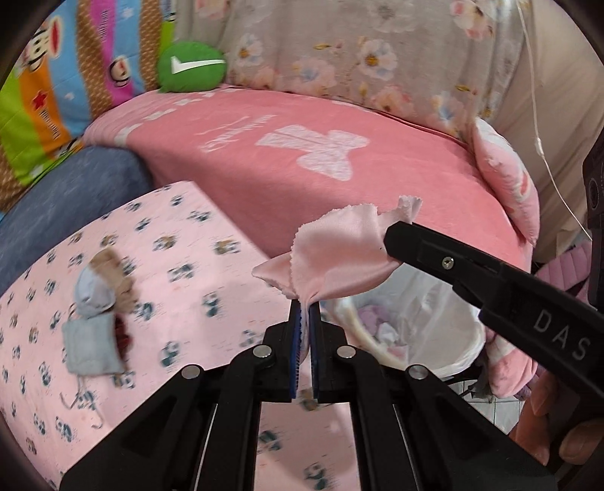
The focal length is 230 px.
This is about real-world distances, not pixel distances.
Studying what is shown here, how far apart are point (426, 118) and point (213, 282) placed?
3.098ft

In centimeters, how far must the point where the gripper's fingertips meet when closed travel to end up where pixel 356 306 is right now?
35.9

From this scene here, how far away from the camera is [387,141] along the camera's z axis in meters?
0.58

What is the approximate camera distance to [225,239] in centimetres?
32.4

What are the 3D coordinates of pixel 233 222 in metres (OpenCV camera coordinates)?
(-0.164, -0.056, 0.500)

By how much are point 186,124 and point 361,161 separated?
467 mm

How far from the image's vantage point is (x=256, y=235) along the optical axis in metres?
0.50

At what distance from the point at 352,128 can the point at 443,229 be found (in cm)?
41.7

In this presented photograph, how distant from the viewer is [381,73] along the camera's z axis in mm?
677

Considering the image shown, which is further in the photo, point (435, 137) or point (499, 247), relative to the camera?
point (435, 137)

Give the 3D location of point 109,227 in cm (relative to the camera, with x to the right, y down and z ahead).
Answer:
(-34.7, -3.6, 29.7)

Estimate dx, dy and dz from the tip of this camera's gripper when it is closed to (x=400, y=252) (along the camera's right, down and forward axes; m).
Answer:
(0.040, -0.032, -0.035)

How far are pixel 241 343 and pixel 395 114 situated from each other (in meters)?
0.97

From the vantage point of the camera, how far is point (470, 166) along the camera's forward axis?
61.4 centimetres

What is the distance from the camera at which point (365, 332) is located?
240mm

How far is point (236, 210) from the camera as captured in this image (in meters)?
0.47

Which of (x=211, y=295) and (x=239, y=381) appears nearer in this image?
(x=239, y=381)

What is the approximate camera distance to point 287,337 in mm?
86

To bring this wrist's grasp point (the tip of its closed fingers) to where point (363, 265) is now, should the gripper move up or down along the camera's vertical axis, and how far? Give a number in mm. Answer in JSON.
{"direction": "up", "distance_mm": 26}

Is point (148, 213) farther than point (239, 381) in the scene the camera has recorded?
Yes

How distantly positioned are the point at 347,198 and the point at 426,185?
0.22 metres

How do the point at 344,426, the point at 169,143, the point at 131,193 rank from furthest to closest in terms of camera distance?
the point at 131,193
the point at 169,143
the point at 344,426

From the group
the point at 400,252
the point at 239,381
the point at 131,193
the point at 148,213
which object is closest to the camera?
the point at 239,381

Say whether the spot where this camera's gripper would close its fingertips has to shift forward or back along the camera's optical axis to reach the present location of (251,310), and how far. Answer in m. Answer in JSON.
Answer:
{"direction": "forward", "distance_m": 0.127}

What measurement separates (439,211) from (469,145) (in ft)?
2.08

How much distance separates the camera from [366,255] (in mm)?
111

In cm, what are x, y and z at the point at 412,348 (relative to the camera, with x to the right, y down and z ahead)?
(21.9, 21.2, 41.8)
